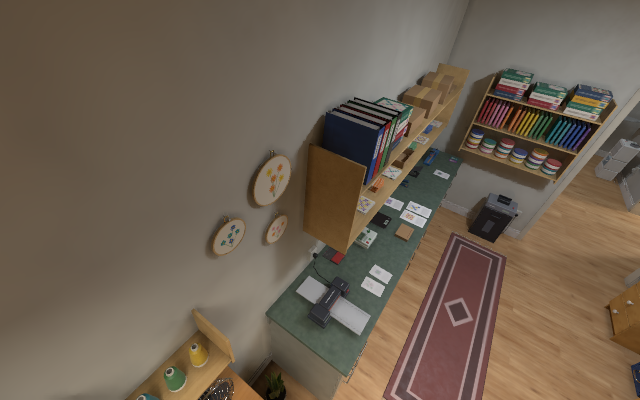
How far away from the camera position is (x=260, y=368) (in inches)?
82.81

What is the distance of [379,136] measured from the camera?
46.59 inches

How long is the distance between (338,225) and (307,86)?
0.704 metres

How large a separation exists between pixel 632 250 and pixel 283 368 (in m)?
4.676

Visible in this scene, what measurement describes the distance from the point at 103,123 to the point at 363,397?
239.9 centimetres

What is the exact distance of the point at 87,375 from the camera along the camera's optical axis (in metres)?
0.793

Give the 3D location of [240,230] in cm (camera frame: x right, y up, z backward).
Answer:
(-31.4, -12.0, -108.4)

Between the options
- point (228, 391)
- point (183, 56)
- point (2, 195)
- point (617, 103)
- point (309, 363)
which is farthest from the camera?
point (617, 103)

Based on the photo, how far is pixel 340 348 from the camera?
1.595 m

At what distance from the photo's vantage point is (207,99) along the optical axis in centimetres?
73.4

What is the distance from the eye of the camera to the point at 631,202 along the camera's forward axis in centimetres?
430.0

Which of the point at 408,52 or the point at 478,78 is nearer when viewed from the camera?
the point at 408,52

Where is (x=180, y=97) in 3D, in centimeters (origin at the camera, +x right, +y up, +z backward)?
(-34.0, 25.0, -66.9)

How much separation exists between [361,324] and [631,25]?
316.3 centimetres

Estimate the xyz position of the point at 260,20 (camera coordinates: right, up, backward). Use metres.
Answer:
(-0.166, 0.501, -0.766)

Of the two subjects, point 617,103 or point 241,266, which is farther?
point 617,103

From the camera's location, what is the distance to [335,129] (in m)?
1.272

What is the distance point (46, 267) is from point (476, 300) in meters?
3.259

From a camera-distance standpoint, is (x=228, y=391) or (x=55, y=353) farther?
(x=228, y=391)

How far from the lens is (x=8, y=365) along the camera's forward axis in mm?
604

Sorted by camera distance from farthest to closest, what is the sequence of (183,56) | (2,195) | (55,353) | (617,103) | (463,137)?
(463,137) > (617,103) > (55,353) > (183,56) > (2,195)

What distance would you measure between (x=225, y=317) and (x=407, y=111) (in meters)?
1.437

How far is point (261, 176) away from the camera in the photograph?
1048 mm
